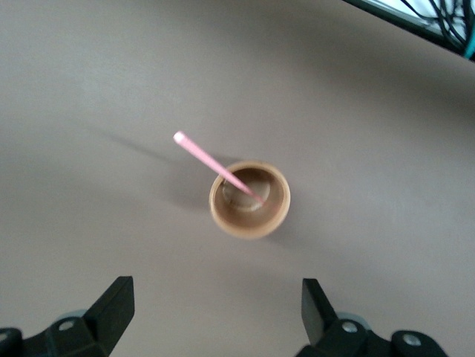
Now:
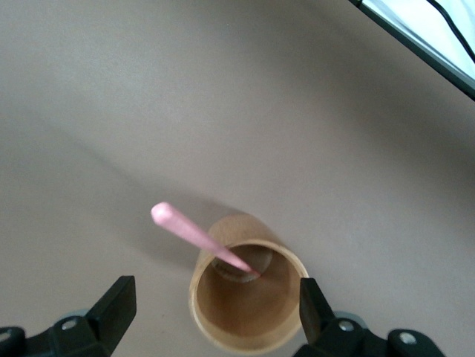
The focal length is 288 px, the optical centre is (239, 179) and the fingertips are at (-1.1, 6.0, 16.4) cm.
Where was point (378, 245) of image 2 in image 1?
[353, 164]
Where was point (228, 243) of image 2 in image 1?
[229, 168]
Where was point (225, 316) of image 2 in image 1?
[239, 224]
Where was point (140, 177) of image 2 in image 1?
[161, 149]
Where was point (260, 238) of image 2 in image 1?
[253, 162]
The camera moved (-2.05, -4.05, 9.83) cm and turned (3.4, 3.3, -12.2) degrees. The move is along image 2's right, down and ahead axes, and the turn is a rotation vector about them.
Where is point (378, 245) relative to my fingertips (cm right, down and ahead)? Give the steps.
In image 1: (353, 164)
Lens distortion: small
Without the rotation = (353, 164) rotated by (-3.4, -3.3, 12.2) degrees = (333, 203)
Parallax in x = 333 − 378 = -45 px
Pixels from centre = 333 − 239 = 94 px
Depth = (focal length × move right − pixels from centre × move ahead) / parallax = (288 × (-2.05) − 94 × 9.83) / (-45) = (-590.4 − 924.02) / (-45) = -1514.42 / (-45) = 33.7 cm
Right of the camera ≈ 16.4 cm
Down from the camera ≈ 7.8 cm
From the fingertips = (right, down, depth) − fingertips = (16.4, 7.8, 33.7) − (-1.1, 6.0, 16.4) = (17.5, 1.8, 17.3) cm
Between the fingers? no
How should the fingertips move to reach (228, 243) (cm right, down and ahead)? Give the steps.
In image 1: (229, 168)
Lens distortion: small
Without the rotation = (229, 168) rotated by (-3.4, -3.3, 12.2) degrees = (213, 181)
Parallax in y = 181 − 243 = -62 px
Pixels from centre = 181 − 179 = 2 px
Depth = (focal length × move down − pixels from centre × move ahead) / parallax = (288 × (-4.05) − 2 × 9.83) / (-62) = (-1166.4 − 19.66) / (-62) = -1186.06 / (-62) = 19.1 cm
Right of the camera = (x − centre x) × depth / focal length = (228 − 239) × 19.1 / 288 = -0.7 cm
Down from the camera = (y − centre y) × depth / focal length = (243 − 179) × 19.1 / 288 = 4.2 cm
From the fingertips = (right, down, depth) − fingertips = (-0.7, 4.2, 19.1) − (-1.1, 6.0, 16.4) = (0.4, -1.8, 2.7) cm
Between the fingers? no
